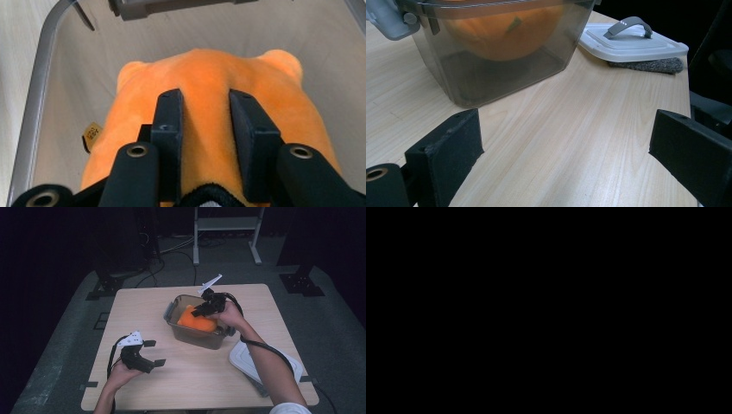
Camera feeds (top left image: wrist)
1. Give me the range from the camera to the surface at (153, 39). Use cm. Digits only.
28.7
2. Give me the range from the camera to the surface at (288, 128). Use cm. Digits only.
9.0
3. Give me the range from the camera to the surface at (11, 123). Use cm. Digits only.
25.9
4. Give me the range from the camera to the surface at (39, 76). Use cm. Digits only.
12.2
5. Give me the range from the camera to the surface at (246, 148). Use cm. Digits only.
7.4
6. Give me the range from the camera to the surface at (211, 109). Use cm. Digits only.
8.7
